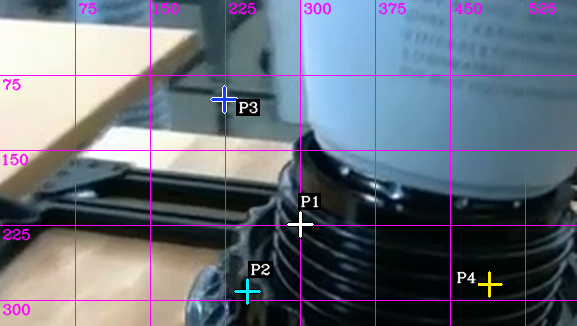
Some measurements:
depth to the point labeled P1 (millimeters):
72
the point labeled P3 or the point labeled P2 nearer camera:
point labeled P2
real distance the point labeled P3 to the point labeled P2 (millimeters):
2523
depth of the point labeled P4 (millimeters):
65
